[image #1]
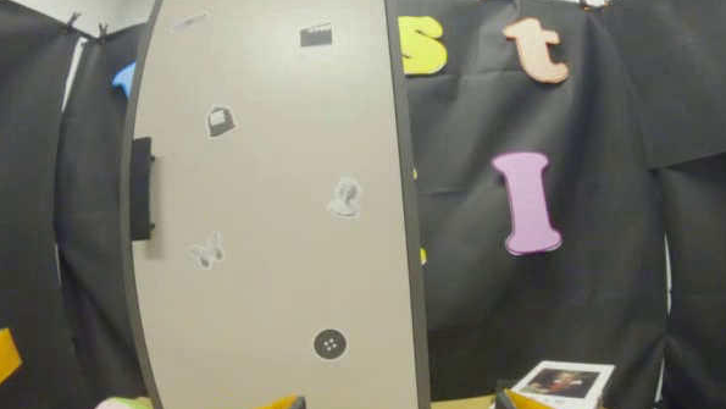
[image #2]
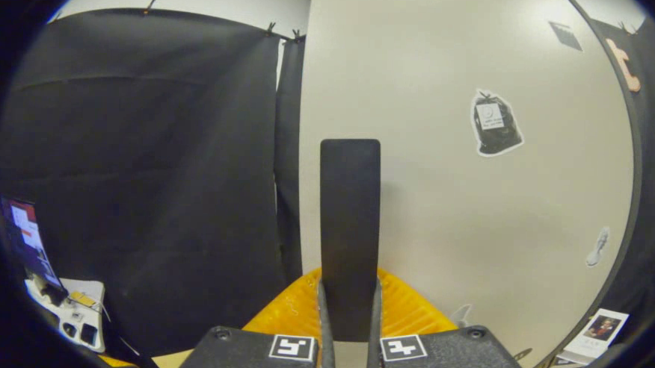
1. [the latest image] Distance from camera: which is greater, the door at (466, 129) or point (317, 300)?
the door at (466, 129)
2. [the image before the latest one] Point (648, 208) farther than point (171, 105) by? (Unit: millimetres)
435 millimeters
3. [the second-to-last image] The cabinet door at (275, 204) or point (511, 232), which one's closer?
the cabinet door at (275, 204)
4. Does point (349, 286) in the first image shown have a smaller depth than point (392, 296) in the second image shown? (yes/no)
no
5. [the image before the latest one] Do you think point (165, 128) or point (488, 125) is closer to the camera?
point (165, 128)
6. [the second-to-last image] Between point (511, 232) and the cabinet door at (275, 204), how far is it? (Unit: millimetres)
713 millimeters
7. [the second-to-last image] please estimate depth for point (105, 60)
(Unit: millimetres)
1134 millimeters
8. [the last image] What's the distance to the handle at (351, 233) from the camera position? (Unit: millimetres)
116 millimeters
